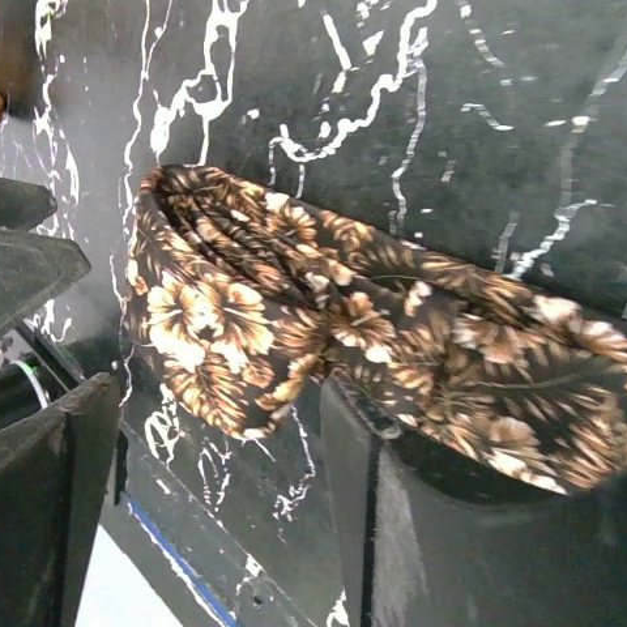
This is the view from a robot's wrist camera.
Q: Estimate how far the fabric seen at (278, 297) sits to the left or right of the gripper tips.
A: Right: 1.8 cm.
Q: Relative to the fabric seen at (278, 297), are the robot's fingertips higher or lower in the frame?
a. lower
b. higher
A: a.
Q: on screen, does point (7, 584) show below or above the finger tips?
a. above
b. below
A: b.
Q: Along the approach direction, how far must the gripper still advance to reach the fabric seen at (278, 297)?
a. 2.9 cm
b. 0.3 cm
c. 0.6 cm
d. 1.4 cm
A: a.
